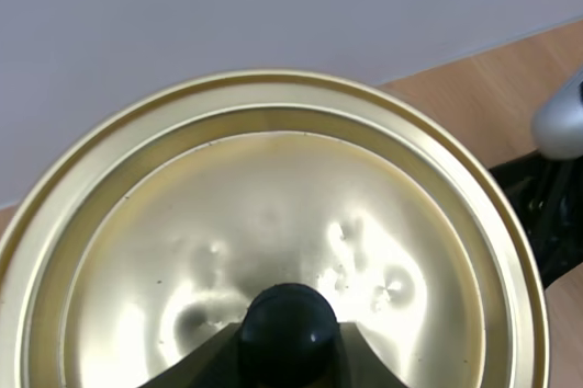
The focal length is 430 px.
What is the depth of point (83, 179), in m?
0.124
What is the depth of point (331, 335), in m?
0.115
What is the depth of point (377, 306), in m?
0.140
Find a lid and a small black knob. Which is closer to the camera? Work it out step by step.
Lid: at (236, 184), depth ≈ 14.0 cm
Small black knob: at (290, 323), depth ≈ 11.3 cm
Compare the depths: 11.3 < 14.0
Closer to the camera: small black knob
